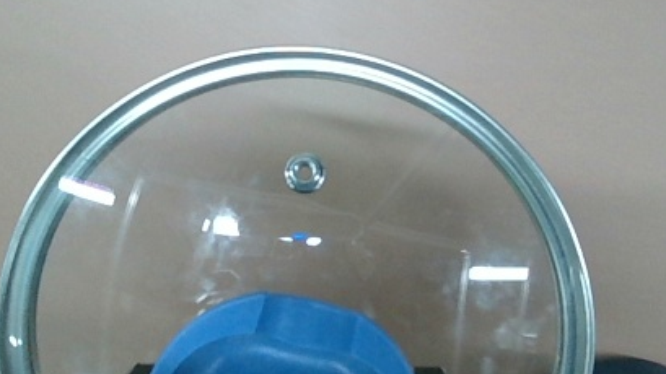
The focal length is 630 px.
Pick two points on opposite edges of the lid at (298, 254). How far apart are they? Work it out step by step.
True size ~ 16.1 cm
Endpoints: (11, 239), (584, 270)
Size in pixels = sqrt((584 - 11)**2 + (270 - 239)**2) = 574 px
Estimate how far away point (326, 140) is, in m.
0.342
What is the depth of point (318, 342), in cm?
13.4
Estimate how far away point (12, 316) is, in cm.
17.5
